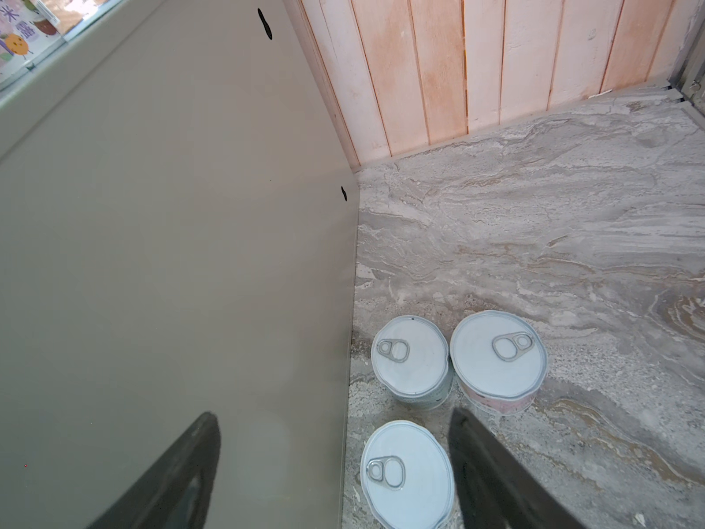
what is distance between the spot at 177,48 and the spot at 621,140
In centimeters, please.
51.8

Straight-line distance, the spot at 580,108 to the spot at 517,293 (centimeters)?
30.9

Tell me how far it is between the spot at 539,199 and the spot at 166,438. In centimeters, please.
45.8

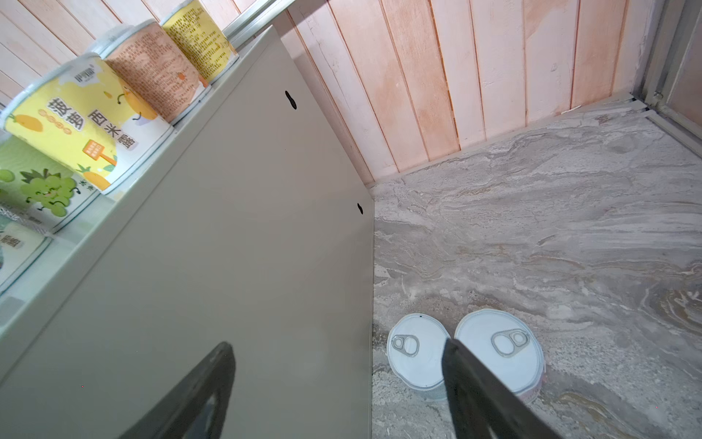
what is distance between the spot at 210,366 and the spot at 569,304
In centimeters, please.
37.7

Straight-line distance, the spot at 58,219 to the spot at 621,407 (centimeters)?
52.1

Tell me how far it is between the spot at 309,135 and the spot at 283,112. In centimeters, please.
5.8

